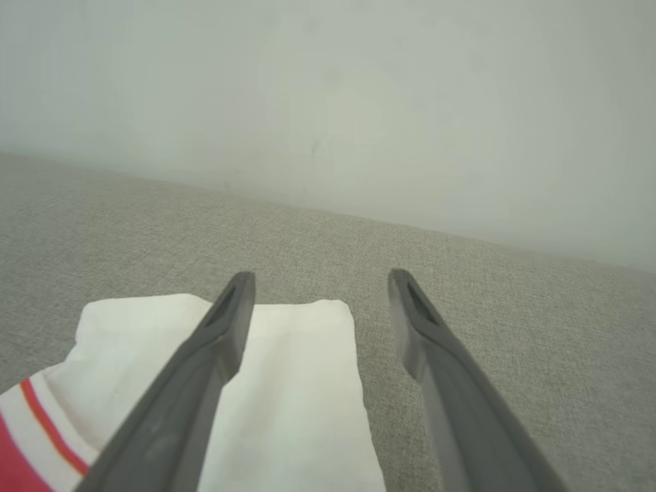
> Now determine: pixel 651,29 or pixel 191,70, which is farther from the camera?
pixel 191,70
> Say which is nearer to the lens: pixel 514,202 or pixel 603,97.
pixel 603,97
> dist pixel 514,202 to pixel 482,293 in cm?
22.8
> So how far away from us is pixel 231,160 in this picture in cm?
44.4
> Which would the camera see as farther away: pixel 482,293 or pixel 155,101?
pixel 155,101
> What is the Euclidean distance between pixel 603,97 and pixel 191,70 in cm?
41.9
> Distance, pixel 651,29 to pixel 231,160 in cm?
43.2
